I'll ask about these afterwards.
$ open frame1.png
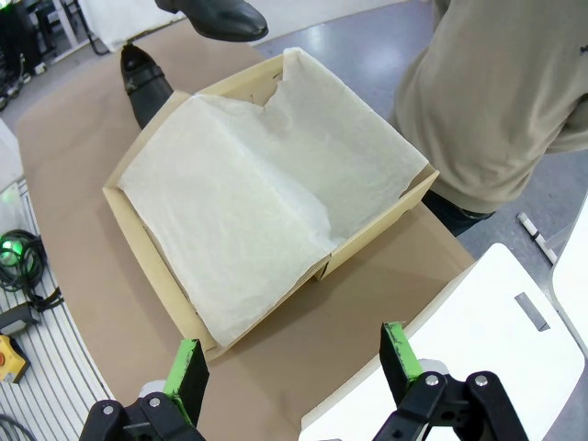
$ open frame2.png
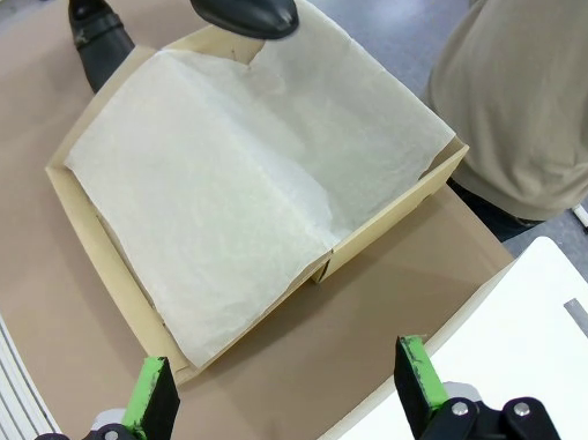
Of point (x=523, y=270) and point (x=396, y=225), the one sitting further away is point (x=396, y=225).
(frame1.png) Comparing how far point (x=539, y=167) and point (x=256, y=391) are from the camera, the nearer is point (x=256, y=391).
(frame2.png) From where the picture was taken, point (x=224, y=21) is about 34.8 cm away.
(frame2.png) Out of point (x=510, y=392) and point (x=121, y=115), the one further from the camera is point (x=121, y=115).
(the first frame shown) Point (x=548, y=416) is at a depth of 30.0 cm.
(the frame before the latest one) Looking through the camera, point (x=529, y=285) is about 36.1 cm away.
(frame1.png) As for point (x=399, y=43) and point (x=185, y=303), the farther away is point (x=399, y=43).
